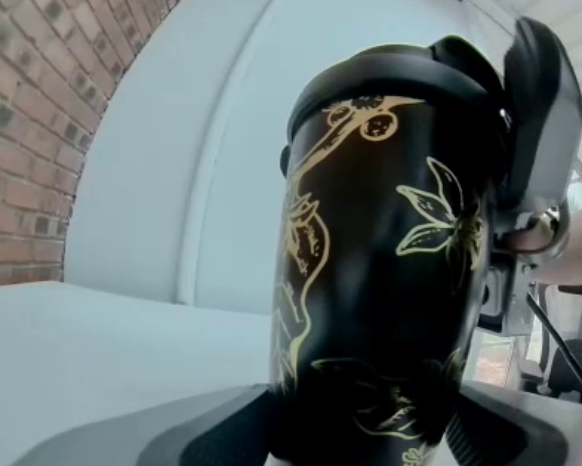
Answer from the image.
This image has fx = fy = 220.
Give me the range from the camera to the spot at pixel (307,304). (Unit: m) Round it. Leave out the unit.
0.07

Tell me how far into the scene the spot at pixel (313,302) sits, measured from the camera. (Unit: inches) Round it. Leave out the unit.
3

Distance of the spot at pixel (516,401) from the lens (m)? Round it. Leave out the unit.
0.04

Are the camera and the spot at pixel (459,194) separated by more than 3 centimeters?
yes

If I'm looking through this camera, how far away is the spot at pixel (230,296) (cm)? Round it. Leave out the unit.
56

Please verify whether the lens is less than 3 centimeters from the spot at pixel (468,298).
no

